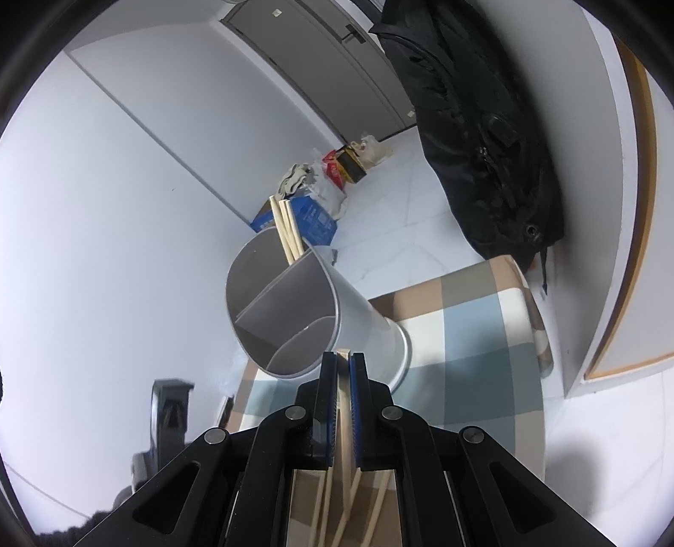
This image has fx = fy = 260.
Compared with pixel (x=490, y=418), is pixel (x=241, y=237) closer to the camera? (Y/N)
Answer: N
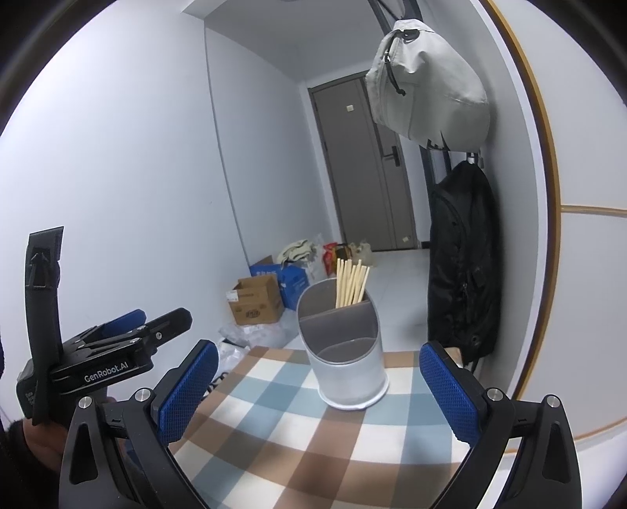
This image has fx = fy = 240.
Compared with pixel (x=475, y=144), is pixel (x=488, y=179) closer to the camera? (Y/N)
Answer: N
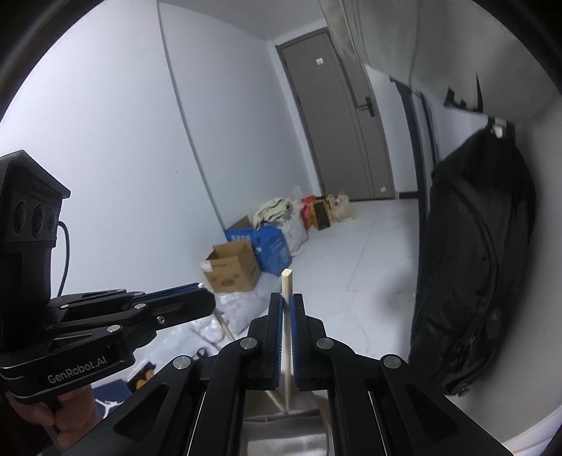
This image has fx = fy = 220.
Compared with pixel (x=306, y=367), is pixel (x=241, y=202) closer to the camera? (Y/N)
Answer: N
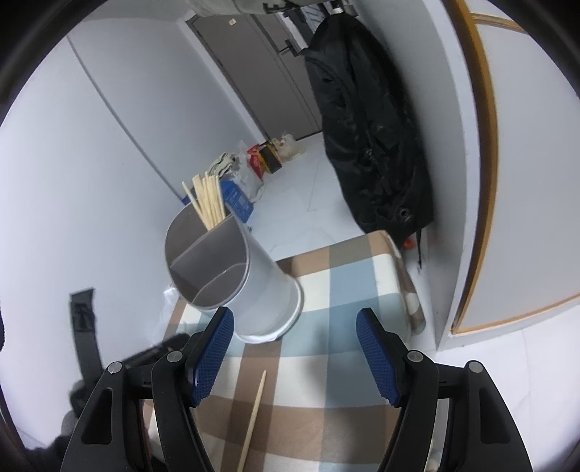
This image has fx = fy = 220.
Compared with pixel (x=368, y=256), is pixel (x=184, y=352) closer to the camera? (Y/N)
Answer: Y
